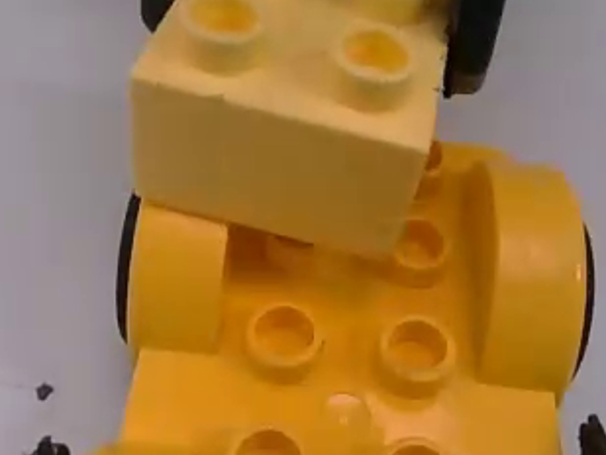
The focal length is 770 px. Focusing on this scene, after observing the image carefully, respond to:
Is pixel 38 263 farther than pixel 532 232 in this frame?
Yes

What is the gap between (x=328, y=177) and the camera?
84 millimetres

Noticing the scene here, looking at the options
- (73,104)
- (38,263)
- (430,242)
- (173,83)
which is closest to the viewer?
(173,83)

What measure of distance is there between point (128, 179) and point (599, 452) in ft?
0.286

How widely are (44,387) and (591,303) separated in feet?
0.256

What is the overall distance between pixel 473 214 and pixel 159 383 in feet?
0.151

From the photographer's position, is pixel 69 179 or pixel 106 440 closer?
pixel 106 440

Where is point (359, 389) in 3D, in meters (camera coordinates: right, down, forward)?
(0.007, 0.019, 0.091)

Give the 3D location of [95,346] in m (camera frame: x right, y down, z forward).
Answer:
(-0.031, 0.018, 0.115)

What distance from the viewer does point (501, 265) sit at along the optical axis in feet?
0.302

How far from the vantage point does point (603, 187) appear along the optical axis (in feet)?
0.469

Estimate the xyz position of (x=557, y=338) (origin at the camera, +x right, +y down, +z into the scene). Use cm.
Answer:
(3.1, 1.3, 9.2)

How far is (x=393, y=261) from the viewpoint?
0.097 metres

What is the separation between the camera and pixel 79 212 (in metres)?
0.130

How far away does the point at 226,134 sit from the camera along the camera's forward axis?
8.3 centimetres

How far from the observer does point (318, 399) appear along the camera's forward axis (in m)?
0.090

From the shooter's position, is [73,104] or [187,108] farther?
[73,104]

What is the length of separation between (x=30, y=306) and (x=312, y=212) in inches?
2.15

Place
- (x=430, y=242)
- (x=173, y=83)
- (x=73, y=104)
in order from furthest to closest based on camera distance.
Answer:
1. (x=73, y=104)
2. (x=430, y=242)
3. (x=173, y=83)

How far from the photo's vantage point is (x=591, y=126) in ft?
0.501

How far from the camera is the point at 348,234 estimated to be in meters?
0.089

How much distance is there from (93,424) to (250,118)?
0.053 metres

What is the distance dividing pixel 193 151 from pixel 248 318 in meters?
0.023
